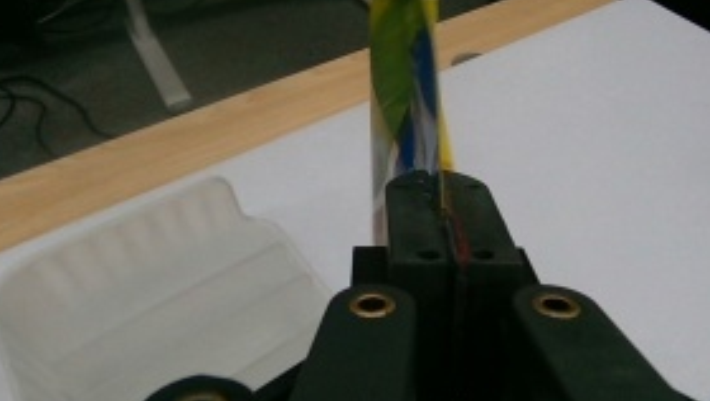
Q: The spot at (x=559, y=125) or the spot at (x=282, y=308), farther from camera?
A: The spot at (x=559, y=125)
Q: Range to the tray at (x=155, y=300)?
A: About 12.4 inches
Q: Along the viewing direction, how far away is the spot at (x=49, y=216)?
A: About 16.7 inches
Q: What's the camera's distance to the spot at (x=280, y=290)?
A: About 13.2 inches
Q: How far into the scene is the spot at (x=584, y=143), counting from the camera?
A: About 17.9 inches
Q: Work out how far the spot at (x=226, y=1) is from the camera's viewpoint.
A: About 71.0 inches
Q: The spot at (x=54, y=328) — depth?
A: About 11.2 inches
